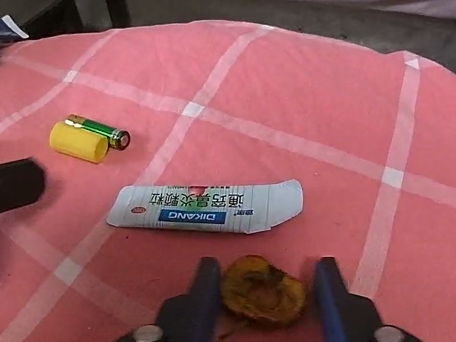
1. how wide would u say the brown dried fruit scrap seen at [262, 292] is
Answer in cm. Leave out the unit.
3
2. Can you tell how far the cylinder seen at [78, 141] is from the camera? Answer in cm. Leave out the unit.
15
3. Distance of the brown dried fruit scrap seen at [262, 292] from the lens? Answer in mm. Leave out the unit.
111
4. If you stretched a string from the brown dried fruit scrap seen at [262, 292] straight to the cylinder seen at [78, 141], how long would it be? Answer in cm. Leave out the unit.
11
